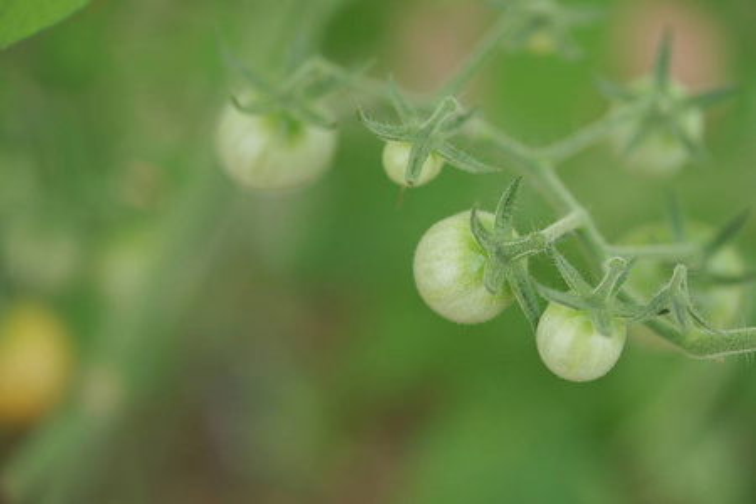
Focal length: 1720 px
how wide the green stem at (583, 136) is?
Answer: roughly 0.1 in
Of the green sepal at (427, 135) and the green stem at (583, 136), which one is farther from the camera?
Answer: The green stem is the more distant one.
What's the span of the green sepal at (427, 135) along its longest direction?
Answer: Approximately 0.6 in.
